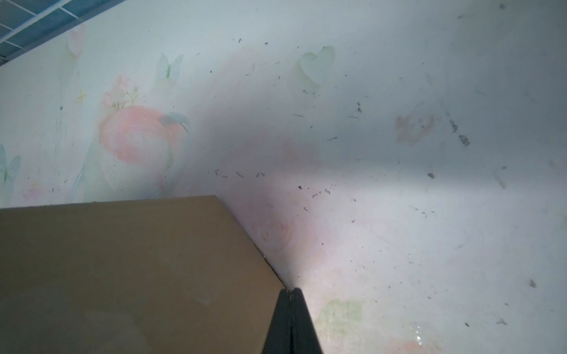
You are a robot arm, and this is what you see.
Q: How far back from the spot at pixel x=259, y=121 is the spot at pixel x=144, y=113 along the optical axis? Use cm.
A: ~6.2 cm.
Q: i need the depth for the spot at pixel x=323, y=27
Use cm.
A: ~19.3 cm.
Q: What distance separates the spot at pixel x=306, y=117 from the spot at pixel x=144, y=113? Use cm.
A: ~23.3 cm.
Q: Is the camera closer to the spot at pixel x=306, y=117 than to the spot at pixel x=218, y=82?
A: Yes.
